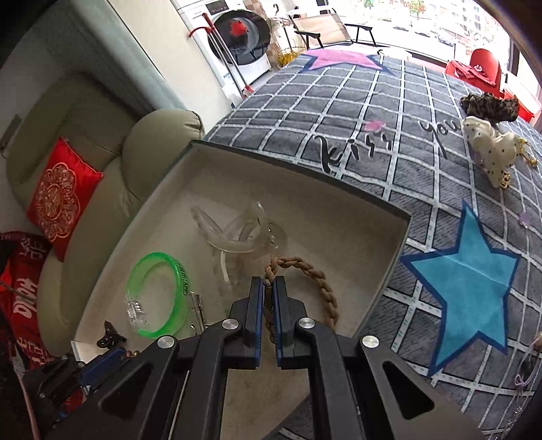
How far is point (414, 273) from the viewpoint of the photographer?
110 mm

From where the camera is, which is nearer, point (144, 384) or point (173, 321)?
point (144, 384)

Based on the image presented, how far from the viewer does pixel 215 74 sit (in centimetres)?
90.3

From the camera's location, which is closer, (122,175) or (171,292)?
(171,292)

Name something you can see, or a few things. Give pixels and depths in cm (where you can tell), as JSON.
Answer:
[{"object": "brown braided bracelet", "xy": [318, 274]}, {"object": "white dotted scrunchie", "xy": [491, 152]}, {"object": "beige tray", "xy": [366, 217], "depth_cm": 11.6}, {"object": "blue star", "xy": [471, 291]}, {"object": "leopard scrunchie", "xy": [491, 105]}, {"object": "green bangle", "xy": [159, 294]}]

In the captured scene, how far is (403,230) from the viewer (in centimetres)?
9.7

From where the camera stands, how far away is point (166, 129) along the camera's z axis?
1.366 ft

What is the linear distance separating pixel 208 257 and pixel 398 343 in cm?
15.2

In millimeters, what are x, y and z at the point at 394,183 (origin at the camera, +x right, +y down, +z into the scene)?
(104, -39, 141)

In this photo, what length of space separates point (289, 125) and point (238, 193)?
0.331 ft

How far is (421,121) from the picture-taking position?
157mm

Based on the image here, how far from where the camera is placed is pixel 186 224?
7.29 inches

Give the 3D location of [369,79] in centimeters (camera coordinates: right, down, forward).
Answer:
(15.2, -22.2, 21.5)

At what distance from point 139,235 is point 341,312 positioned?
0.198 meters

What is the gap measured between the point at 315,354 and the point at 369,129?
20.3cm

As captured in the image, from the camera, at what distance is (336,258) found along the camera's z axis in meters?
0.130

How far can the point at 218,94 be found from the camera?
0.936 metres

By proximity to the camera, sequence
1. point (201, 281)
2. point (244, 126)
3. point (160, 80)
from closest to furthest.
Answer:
point (201, 281), point (244, 126), point (160, 80)
